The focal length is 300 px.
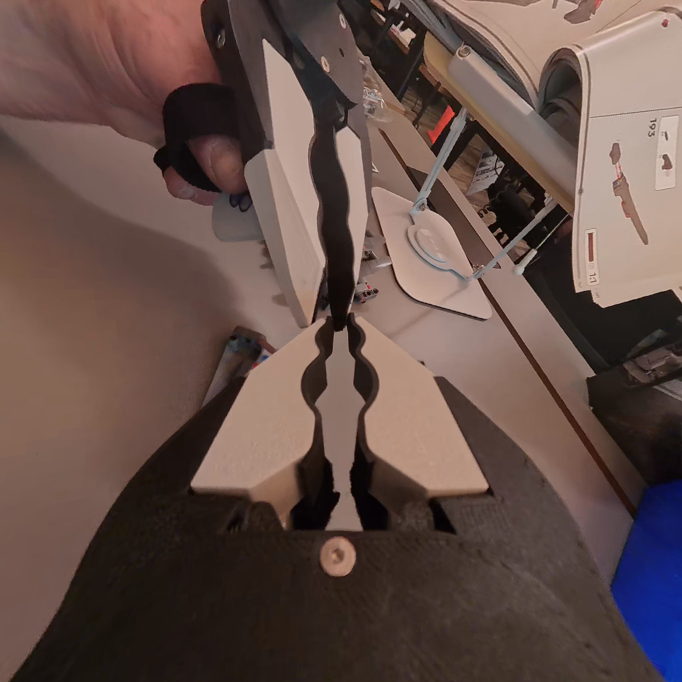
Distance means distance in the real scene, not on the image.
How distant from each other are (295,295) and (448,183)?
2.253 feet

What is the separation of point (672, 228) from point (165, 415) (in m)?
0.413

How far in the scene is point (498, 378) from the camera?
35.4cm

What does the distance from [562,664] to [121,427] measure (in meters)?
0.191

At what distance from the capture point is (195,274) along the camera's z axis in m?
0.235

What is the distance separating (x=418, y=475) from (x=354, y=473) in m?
0.154

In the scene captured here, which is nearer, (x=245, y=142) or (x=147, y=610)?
(x=147, y=610)

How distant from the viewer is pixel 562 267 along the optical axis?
107.2cm

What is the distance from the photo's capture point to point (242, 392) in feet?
0.287

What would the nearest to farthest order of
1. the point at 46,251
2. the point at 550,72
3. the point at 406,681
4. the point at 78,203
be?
1. the point at 406,681
2. the point at 46,251
3. the point at 78,203
4. the point at 550,72

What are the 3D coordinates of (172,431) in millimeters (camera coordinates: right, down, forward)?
(-96, 52, 171)

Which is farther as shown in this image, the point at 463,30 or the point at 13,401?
the point at 463,30

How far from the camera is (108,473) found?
0.486ft

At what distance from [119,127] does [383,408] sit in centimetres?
21.8

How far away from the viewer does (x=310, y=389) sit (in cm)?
9.4

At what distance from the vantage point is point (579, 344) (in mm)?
1003

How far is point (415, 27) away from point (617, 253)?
323.4 centimetres

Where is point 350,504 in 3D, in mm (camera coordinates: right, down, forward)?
(6, 107, 195)

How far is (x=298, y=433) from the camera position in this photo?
75 mm

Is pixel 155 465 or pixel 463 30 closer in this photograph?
pixel 155 465

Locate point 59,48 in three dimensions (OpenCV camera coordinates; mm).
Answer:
(-135, -140, 148)

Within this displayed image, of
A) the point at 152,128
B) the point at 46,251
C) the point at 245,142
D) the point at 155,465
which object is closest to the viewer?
the point at 155,465

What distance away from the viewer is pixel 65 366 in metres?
0.164
